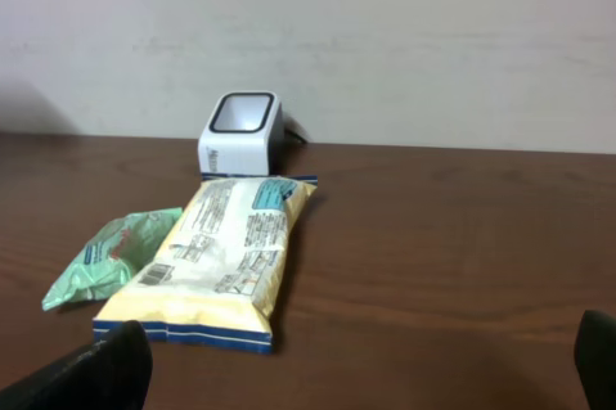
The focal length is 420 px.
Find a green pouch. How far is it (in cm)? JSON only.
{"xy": [122, 246], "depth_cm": 35.0}
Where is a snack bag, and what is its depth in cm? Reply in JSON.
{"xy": [199, 296], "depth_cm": 29.6}
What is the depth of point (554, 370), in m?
0.28
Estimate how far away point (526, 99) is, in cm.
53.9
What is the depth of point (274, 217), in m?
0.38
